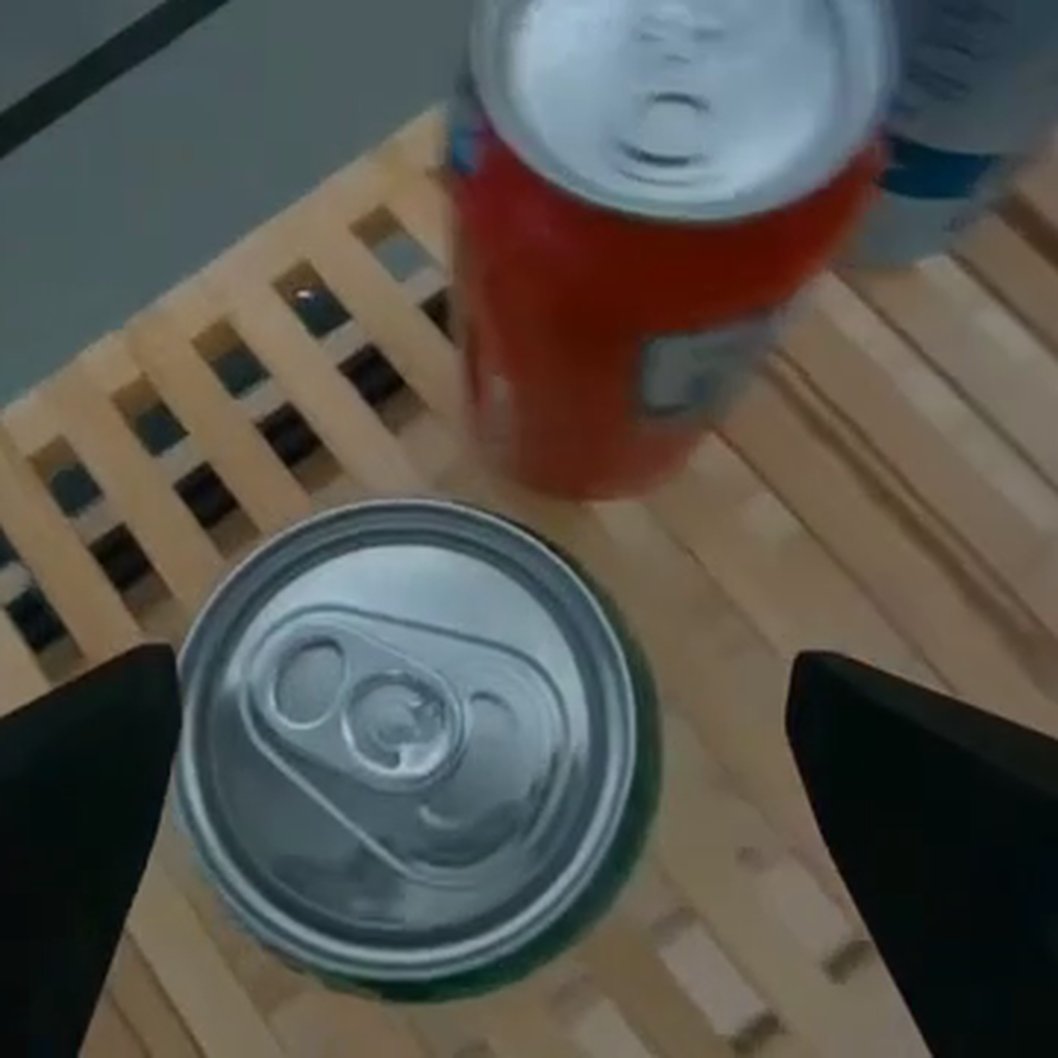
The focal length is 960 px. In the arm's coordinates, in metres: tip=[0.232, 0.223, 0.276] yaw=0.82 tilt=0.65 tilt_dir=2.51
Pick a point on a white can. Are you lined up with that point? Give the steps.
White can: at (1009, 60)
Spot straight below the gripper: (499, 704)
Gap right in the picture ≈ 0.095 m
Gap up in the picture ≈ 0.119 m
Picture right, in the arm's axes = (cos(yaw), sin(yaw)) = (cos(0.82), sin(0.82)) = (0.682, 0.731)
Picture up, in the arm's axes = (-sin(yaw), cos(yaw)) = (-0.731, 0.682)
Move = gap right × picture right + gap up × picture up = 0.095 × (0.682, 0.731) + 0.119 × (-0.731, 0.682) = (-0.022, 0.151) m
Target = tip + move = (0.232, 0.223) + (-0.022, 0.151) = (0.210, 0.374) m
Distance to move = √((-0.022)² + 0.151²) = 0.153 m
Lined up (within 0.02 m)? 0.153 ≥ 0.02, so no
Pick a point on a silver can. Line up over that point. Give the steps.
Silver can: at (421, 759)
Spot straight below the gripper: (499, 704)
Gap right in the picture ≈ -0.008 m
Gap up in the picture ≈ -0.006 m
Picture right, in the arm's axes = (cos(yaw), sin(yaw)) = (cos(0.82), sin(0.82)) = (0.682, 0.731)
Picture up, in the arm's axes = (-sin(yaw), cos(yaw)) = (-0.731, 0.682)
Move = gap right × picture right + gap up × picture up = -0.008 × (0.682, 0.731) + (-0.006) × (-0.731, 0.682) = (-0.001, -0.010) m
Target = tip + move = (0.232, 0.223) + (-0.001, -0.010) = (0.231, 0.213) m
Distance to move = √((-0.001)² + (-0.010)²) = 0.010 m
Lined up to begin with (within 0.02 m)? 0.010 < 0.02, so yes
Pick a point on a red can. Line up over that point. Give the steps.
Red can: at (662, 163)
Spot straight below the gripper: (499, 704)
Gap right in the picture ≈ 0.023 m
Gap up in the picture ≈ 0.069 m
Picture right, in the arm's axes = (cos(yaw), sin(yaw)) = (cos(0.82), sin(0.82)) = (0.682, 0.731)
Picture up, in the arm's axes = (-sin(yaw), cos(yaw)) = (-0.731, 0.682)
Move = gap right × picture right + gap up × picture up = 0.023 × (0.682, 0.731) + 0.069 × (-0.731, 0.682) = (-0.035, 0.064) m
Target = tip + move = (0.232, 0.223) + (-0.035, 0.064) = (0.197, 0.287) m
Distance to move = √((-0.035)² + 0.064²) = 0.073 m
Lined up to begin with (within 0.02 m)? 0.073 ≥ 0.02, so no
